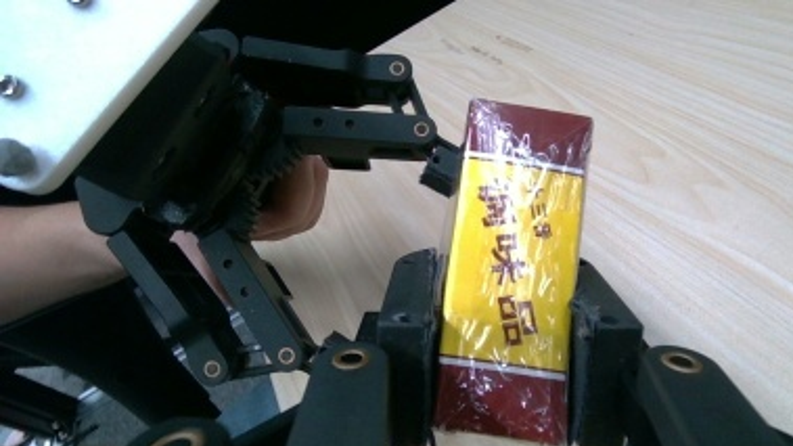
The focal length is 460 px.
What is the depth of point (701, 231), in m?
0.225
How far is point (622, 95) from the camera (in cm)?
31.0
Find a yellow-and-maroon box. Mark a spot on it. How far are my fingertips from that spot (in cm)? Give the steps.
Where the fingertips would meet: at (478, 277), depth ≈ 11.2 cm
Yellow-and-maroon box: at (513, 260), depth ≈ 8.5 cm
Ahead = object depth − fingertip depth = 8.5 − 11.2 = -2.7 cm
Right of the fingertips ≈ 0.4 cm
Down from the fingertips ≈ -0.5 cm
Straight-line distance = √(ahead² + right² + down²) = √((-2.7)² + 0.4² + (-0.5)²) = 2.8 cm
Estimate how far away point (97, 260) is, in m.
0.251
